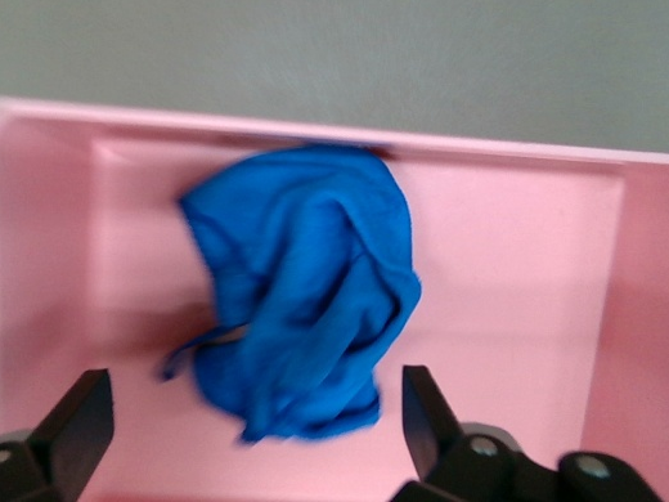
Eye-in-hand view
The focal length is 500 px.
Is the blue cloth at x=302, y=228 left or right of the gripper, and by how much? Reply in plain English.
The left/right displacement of the blue cloth at x=302, y=228 relative to the tool tip is 1.8 cm right.
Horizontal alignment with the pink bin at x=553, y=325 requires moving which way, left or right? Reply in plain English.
The lateral correction needed for the pink bin at x=553, y=325 is to the right.
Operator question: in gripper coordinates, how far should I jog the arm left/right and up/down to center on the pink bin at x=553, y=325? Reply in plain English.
To line the gripper up with the pink bin at x=553, y=325 in its own frame, it should move 17.1 cm right and 3.4 cm down.
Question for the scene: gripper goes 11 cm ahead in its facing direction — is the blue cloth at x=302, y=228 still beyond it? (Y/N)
N.
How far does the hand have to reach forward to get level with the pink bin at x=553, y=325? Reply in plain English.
The along-axis distance from the fingertips to the pink bin at x=553, y=325 works out to 12.9 cm.
